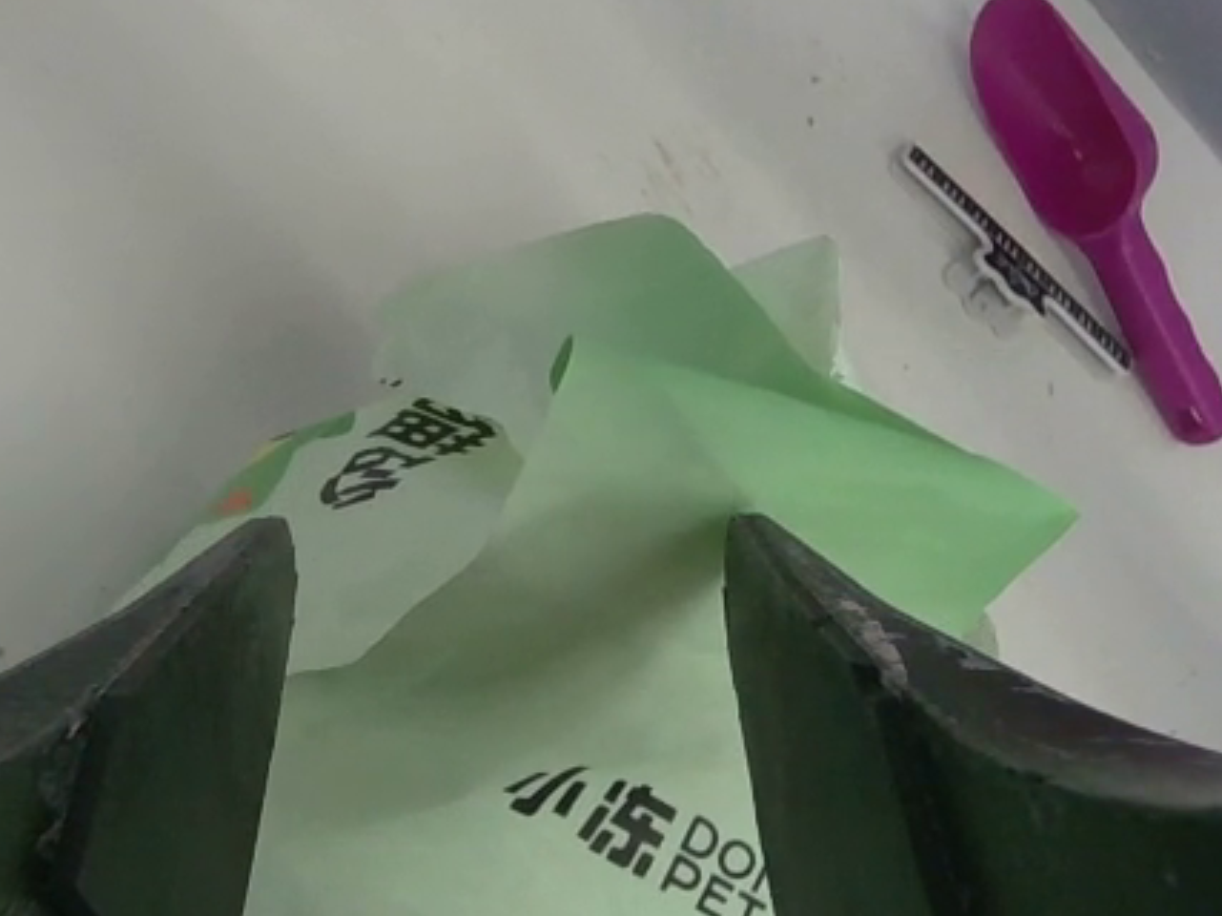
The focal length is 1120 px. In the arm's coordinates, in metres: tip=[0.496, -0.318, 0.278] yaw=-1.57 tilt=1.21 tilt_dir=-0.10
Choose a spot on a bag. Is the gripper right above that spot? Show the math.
Bag: pixel (507, 883)
Spot straight below the gripper: (503, 536)
Offset right in the image ≈ 0.012 m
Offset up in the image ≈ -0.047 m
Image right, in the arm's axes = (cos(yaw), sin(yaw)) = (cos(-1.57), sin(-1.57)) = (0.001, -1.000)
Image up, in the arm's axes = (-sin(yaw), cos(yaw)) = (1.000, 0.001)
Move = offset right * image right + offset up * image up = 0.012 * (0.001, -1.000) + (-0.047) * (1.000, 0.001) = (-0.047, -0.012) m
Target = tip + move = (0.496, -0.318) + (-0.047, -0.012) = (0.449, -0.330) m
Distance to move = sqrt((-0.047)^2 + (-0.012)^2) = 0.049 m
Lined up (within 0.02 m)? 0.049 >= 0.02, so no
